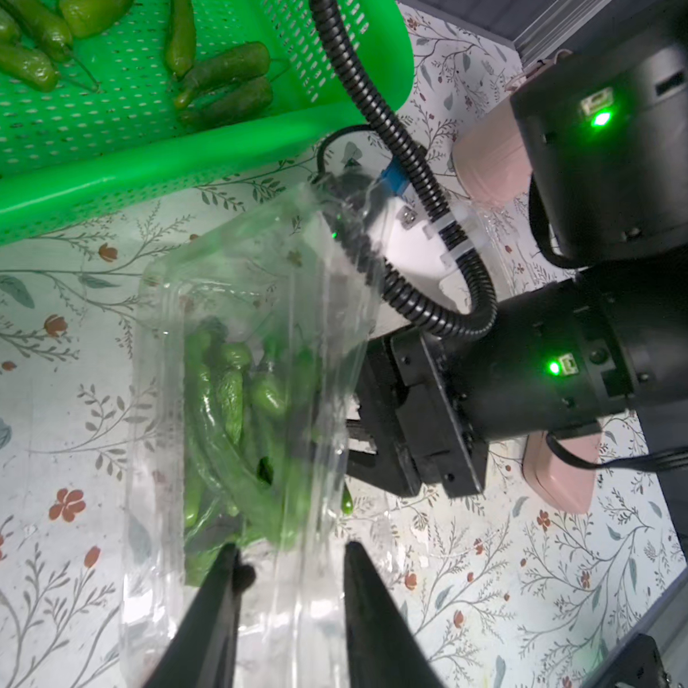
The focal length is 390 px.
Please say distance from gripper finger tip until the green basket near (19,161). In m, please.
0.257
